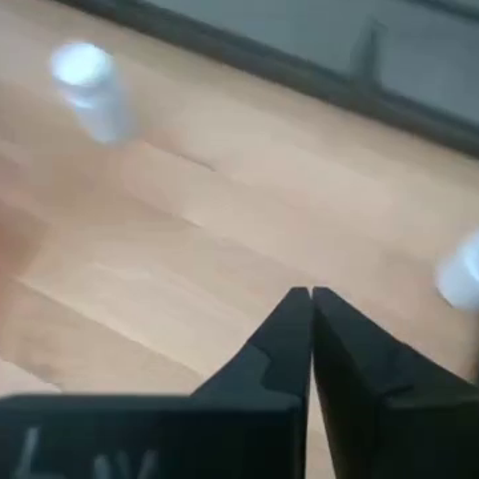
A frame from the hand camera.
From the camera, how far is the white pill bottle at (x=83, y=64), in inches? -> 11.6 inches.
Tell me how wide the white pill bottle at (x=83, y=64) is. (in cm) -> 4.0 centimetres.
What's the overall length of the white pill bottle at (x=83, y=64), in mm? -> 77 millimetres.
